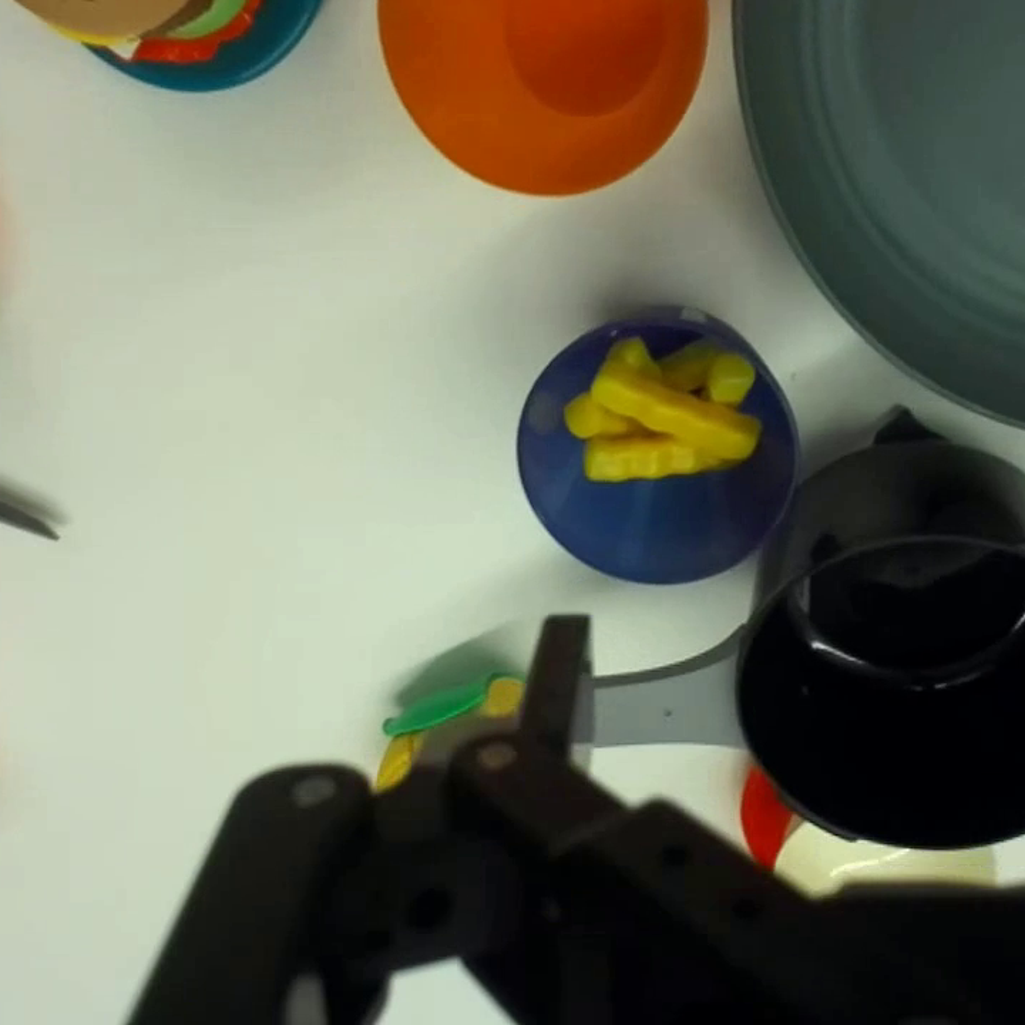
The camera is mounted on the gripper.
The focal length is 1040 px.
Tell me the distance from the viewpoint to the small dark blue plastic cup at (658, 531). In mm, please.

348

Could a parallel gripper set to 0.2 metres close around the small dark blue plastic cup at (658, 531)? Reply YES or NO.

YES.

